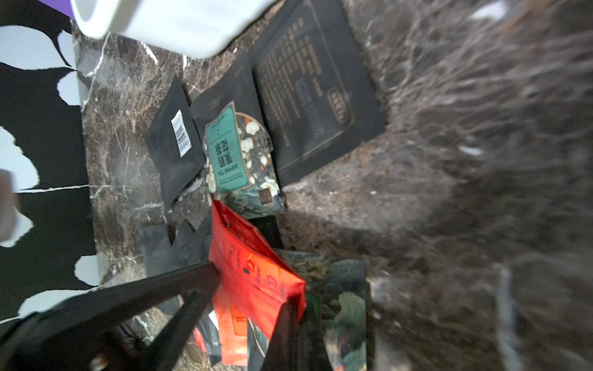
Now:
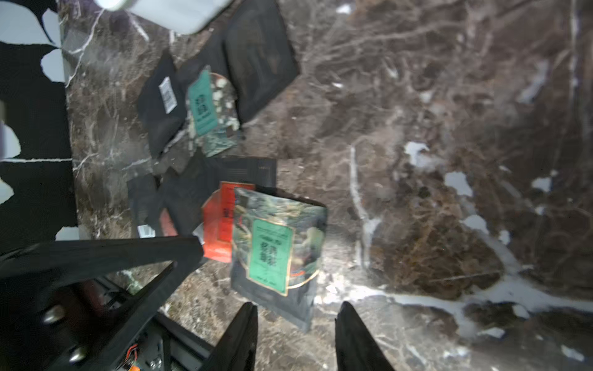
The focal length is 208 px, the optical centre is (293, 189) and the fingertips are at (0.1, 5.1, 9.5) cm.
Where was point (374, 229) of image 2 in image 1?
out of view
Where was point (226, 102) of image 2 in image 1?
[260, 156]
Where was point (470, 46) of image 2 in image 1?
out of view
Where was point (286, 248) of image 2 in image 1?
out of view
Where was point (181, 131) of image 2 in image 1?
[198, 179]
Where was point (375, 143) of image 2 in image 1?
[570, 275]
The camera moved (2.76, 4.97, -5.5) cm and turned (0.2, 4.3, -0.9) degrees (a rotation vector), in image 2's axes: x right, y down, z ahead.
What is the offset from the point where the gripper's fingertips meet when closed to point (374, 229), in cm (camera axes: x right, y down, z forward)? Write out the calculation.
In image 1: out of view, so can't triangulate
Depth ≈ 12.5 cm
Right of the camera = (x - centre x) · depth / focal length = (374 - 293) · 12.5 / 208 = 4.9 cm
Down from the camera = (y - centre y) · depth / focal length = (229 - 189) · 12.5 / 208 = 2.4 cm
Offset = (right, down, depth) - fingertips = (4.9, 2.4, 12.5) - (0.1, 5.1, 9.5) = (4.8, -2.7, 3.0) cm
Between the fingers? no
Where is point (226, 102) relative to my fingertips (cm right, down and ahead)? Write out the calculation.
In image 1: (260, 156)
Lens distortion: small, but non-square pixels can throw off triangulation
Depth ≈ 17.4 cm
Right of the camera ≈ -5.6 cm
Down from the camera ≈ -6.8 cm
Offset = (right, down, depth) - fingertips = (-5.6, -6.8, 17.4) - (0.1, 5.1, 9.5) = (-5.7, -11.9, 7.9) cm
Between the fingers? no
